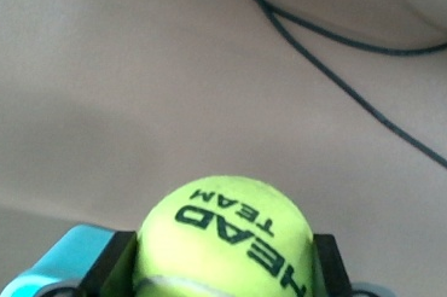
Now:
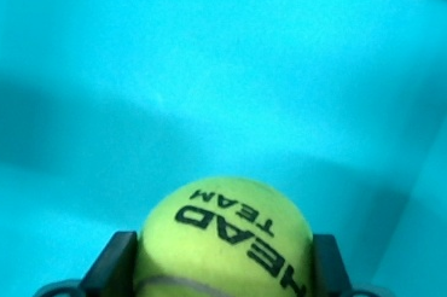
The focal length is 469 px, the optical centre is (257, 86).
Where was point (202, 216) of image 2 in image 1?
moved
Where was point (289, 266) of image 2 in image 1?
moved
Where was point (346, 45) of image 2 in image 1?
out of view
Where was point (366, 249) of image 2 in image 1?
out of view
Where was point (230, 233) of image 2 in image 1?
moved
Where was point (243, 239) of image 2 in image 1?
moved
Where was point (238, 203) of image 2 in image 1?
moved
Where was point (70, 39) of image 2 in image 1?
out of view
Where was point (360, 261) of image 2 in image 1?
out of view
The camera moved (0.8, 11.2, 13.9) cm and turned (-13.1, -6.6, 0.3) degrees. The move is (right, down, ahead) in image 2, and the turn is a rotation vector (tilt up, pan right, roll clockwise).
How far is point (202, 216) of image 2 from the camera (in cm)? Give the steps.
Match in image 1: it moved, so can't triangulate
Depth ≈ 14.0 cm
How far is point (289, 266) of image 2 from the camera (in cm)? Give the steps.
Match in image 1: it moved, so can't triangulate
Depth ≈ 13.8 cm
